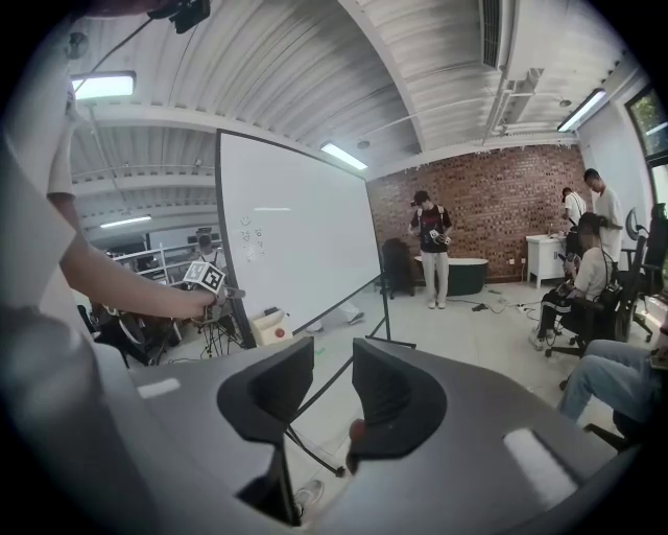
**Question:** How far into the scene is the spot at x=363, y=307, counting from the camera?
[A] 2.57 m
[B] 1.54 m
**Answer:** A

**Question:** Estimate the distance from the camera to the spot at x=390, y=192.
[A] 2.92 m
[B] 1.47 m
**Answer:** A

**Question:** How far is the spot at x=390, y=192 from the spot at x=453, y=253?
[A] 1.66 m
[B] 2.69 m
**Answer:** A

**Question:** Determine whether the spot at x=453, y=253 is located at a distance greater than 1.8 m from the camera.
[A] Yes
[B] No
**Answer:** A

